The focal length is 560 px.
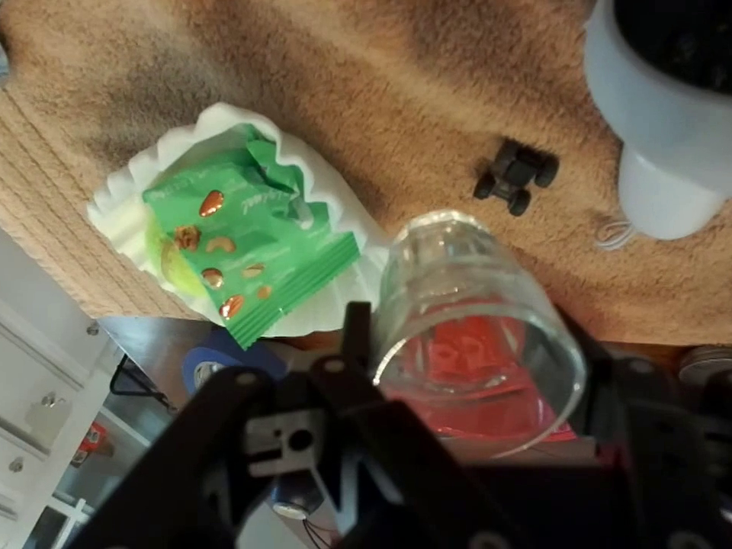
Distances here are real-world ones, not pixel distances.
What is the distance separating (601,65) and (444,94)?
0.263 ft

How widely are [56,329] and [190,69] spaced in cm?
178.0

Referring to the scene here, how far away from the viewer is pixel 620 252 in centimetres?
28.6

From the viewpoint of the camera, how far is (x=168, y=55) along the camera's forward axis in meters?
0.251

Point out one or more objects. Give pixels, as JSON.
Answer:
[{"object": "clear glass cup", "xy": [459, 263]}]

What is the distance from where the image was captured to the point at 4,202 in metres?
0.372

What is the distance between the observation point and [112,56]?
25.9 cm

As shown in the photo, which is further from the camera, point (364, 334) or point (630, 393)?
point (364, 334)

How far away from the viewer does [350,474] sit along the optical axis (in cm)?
10.3

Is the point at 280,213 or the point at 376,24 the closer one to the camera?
the point at 376,24

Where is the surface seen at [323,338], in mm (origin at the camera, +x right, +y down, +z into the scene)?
(-33, 49, 426)

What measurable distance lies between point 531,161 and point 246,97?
13.1cm

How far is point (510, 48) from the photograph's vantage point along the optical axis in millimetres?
216

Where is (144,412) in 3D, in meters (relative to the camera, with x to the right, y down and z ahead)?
(-0.876, 0.548, 2.184)

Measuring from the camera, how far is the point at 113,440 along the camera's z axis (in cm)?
211.0

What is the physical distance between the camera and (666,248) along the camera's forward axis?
27.7 centimetres

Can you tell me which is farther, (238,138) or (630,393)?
(238,138)

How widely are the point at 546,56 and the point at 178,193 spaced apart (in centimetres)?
16.2
